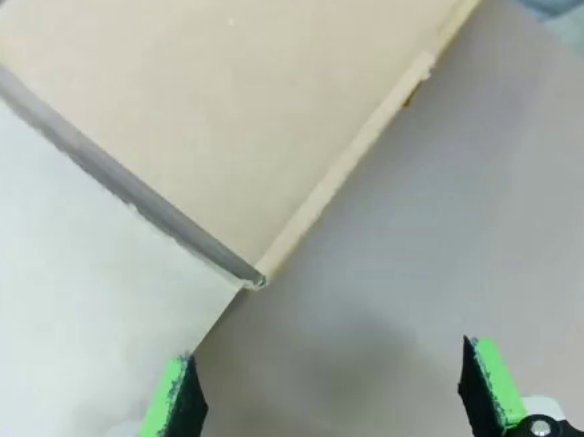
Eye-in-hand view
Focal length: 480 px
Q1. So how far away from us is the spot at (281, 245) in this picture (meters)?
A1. about 0.149 meters

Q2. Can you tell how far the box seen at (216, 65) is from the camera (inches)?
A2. about 6.0 inches

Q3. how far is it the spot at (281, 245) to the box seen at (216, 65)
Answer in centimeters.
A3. about 6.2 centimeters

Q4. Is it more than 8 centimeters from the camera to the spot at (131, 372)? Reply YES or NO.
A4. YES

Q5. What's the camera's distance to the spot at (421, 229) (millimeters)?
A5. about 265 millimeters

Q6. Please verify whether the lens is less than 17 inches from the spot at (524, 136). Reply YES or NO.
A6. YES

